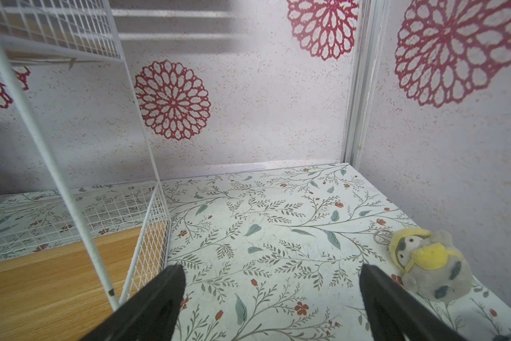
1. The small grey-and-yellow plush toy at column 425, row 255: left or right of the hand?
Right
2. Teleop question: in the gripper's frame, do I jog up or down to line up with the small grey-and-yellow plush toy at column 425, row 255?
Down
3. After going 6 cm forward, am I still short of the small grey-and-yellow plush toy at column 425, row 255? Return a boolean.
True
